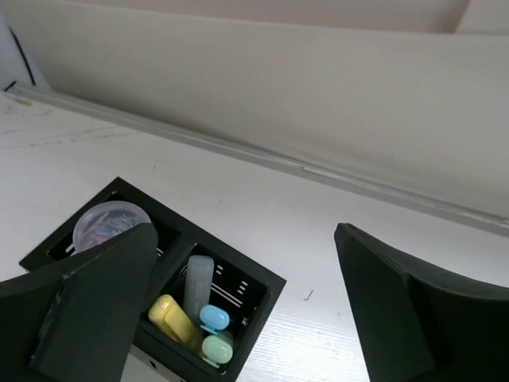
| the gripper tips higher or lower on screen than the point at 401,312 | higher |
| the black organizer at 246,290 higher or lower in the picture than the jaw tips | lower |
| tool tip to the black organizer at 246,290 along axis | 0.028 m |
